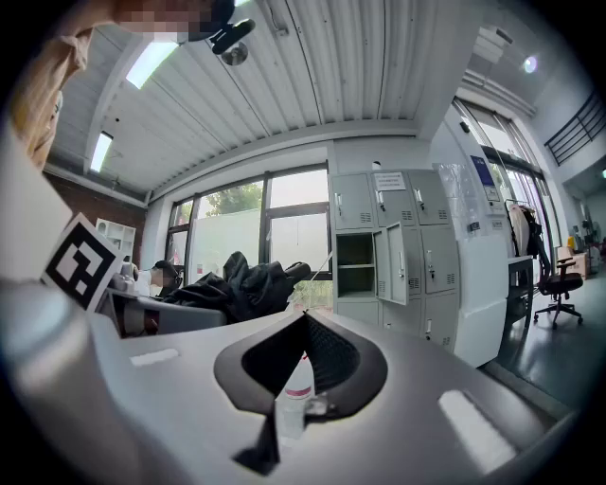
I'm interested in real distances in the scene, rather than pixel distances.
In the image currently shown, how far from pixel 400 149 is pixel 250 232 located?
85.75 inches

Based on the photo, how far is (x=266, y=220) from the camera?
6.069ft

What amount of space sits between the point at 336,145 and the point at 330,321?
1909 millimetres

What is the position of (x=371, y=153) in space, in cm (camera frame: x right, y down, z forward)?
(75.1, -98.2, 138.9)

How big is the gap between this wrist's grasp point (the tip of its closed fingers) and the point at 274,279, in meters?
0.10

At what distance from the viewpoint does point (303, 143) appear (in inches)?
63.62

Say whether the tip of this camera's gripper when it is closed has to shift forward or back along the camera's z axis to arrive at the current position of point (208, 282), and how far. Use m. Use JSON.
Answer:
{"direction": "forward", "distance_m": 0.046}

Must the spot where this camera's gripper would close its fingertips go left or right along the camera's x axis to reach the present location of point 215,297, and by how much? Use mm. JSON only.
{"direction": "left", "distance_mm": 99}

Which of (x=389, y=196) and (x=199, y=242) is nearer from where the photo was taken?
(x=389, y=196)

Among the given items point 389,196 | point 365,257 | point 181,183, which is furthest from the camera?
point 181,183

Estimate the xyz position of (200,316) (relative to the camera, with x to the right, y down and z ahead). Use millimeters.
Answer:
(-108, 79, 118)

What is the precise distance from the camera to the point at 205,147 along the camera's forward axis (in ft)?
5.59

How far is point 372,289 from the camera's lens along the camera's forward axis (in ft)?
3.22

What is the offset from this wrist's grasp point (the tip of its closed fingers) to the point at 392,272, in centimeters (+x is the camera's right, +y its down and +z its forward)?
(47.2, 11.6, 57.8)

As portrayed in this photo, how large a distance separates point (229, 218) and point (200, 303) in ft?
7.43

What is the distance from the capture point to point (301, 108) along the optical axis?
1.29 m

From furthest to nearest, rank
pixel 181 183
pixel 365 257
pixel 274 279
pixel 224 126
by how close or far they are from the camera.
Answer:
pixel 181 183, pixel 224 126, pixel 365 257, pixel 274 279

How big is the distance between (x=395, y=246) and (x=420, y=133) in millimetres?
1648

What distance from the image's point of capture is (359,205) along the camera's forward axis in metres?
0.91

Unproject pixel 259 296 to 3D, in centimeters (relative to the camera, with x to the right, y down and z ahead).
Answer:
(-6.2, 7.6, 18.3)

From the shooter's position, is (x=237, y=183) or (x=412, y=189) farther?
(x=237, y=183)

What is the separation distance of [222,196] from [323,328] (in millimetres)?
2762

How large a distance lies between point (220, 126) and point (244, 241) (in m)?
1.61

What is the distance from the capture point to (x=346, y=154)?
1471mm

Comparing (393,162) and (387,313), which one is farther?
(393,162)

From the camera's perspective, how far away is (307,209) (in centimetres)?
175.7

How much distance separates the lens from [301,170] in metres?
1.92
